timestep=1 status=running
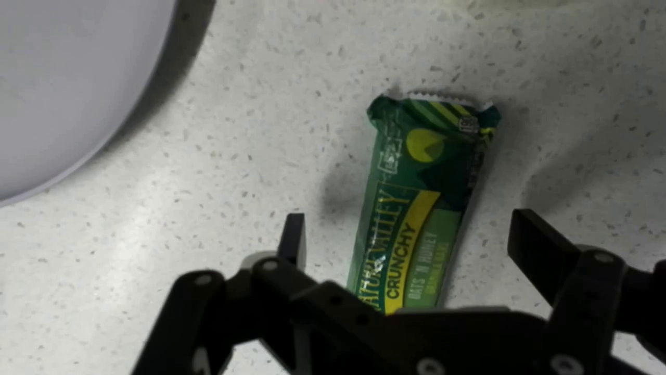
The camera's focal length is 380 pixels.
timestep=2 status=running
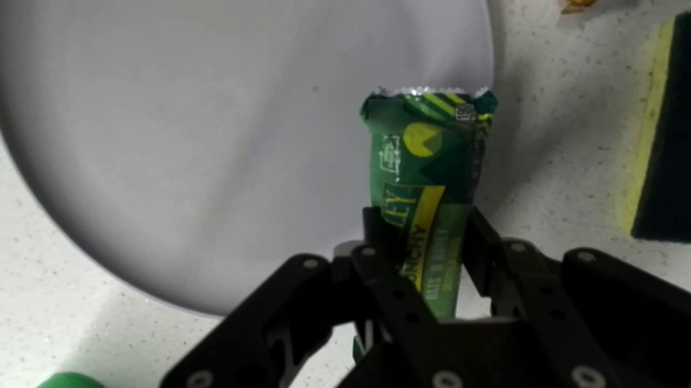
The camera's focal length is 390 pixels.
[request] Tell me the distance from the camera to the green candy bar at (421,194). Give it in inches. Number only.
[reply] 5.6
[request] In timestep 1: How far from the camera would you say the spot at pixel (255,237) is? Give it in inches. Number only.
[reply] 7.2
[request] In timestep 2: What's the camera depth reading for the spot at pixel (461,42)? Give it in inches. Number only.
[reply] 7.6
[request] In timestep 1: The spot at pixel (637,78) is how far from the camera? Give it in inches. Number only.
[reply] 5.9
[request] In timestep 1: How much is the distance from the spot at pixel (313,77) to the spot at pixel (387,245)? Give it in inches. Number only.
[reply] 2.9
